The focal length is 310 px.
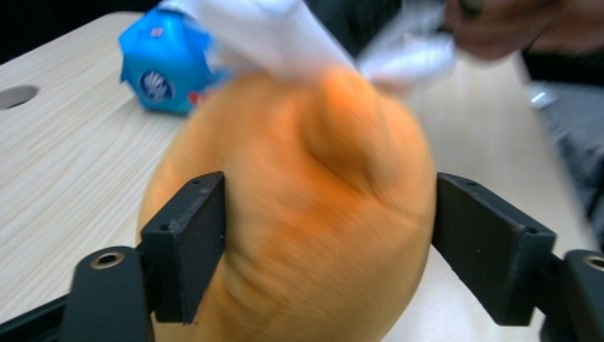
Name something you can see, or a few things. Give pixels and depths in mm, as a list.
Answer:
- ball (306, 214): 73 mm

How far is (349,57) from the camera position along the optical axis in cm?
10.7

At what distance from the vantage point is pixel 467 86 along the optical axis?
31.5cm

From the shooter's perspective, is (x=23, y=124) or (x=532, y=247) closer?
(x=532, y=247)

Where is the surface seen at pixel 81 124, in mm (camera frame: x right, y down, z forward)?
(-206, -44, 286)

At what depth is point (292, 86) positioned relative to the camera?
0.098 metres

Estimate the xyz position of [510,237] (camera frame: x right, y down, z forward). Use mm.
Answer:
(45, 14, 67)

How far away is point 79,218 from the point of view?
209 millimetres

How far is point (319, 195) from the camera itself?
72 mm

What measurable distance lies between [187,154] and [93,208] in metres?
0.167

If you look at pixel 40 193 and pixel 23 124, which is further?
pixel 23 124

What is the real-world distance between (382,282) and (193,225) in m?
0.045

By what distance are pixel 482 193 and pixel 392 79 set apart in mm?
49

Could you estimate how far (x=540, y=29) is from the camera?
0.515 feet

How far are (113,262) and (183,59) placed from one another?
0.221 m

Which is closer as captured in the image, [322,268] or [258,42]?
[322,268]

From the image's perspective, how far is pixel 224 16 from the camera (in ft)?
0.320

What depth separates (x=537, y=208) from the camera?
20.6 cm
